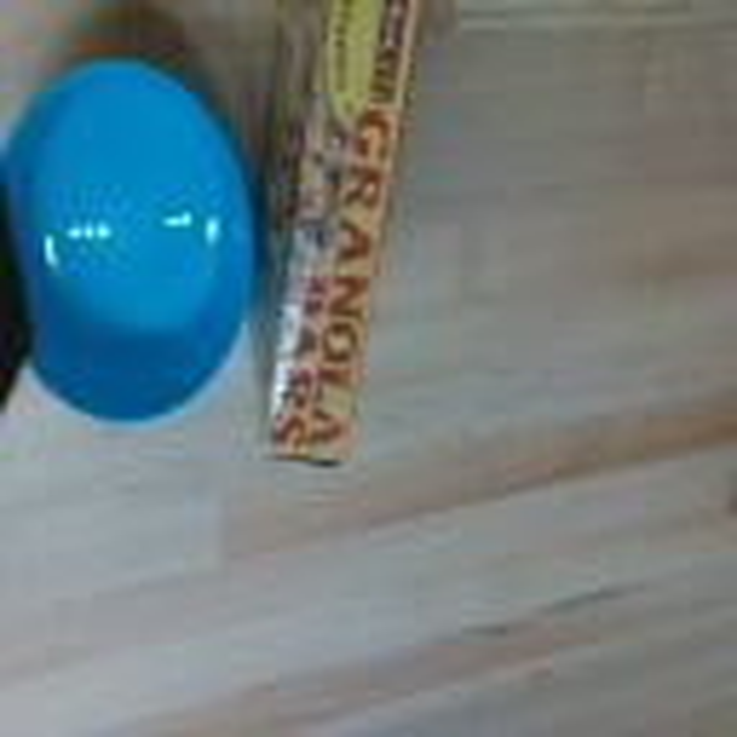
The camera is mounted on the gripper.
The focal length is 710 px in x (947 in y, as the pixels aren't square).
Say the depth of pixel column 469, row 463. Roughly is fine.
46 cm.

distance camera pixel column 486, row 618
Roughly is fine.
The camera is 50 cm from pixel column 486, row 618.

Tell me: the granola box at column 342, row 233 or the blue bowl at column 123, row 238, which is nearer the camera?
the granola box

In this image, which is closer: pixel column 636, row 538 or pixel column 169, row 659?
I'd say pixel column 169, row 659.

